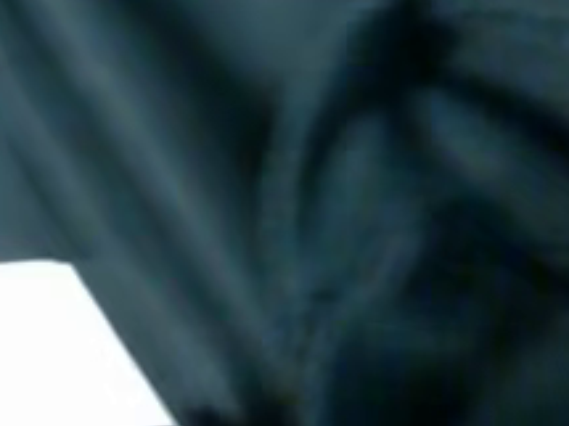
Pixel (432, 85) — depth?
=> It's roughly 9.7 cm from the lens.
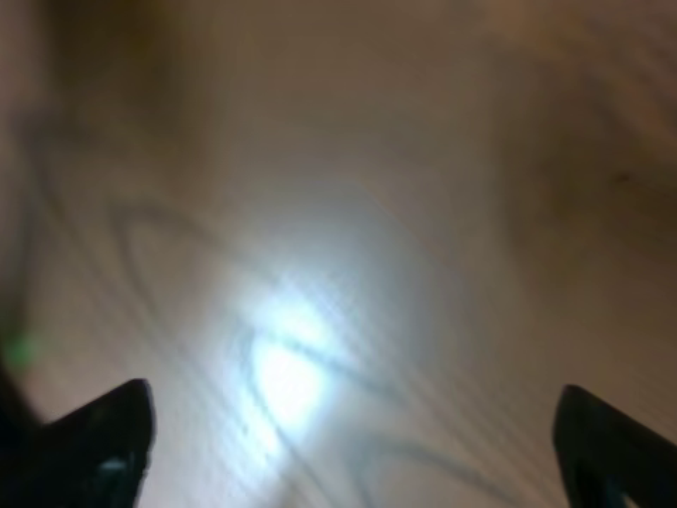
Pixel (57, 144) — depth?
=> It's roughly 30.6 cm from the lens.
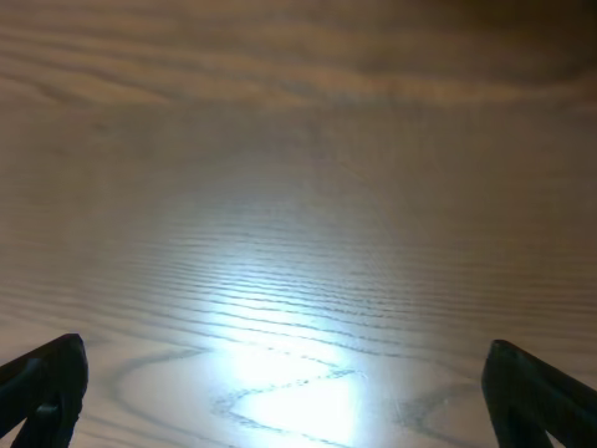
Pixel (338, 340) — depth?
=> It's roughly 28.3 cm from the lens.
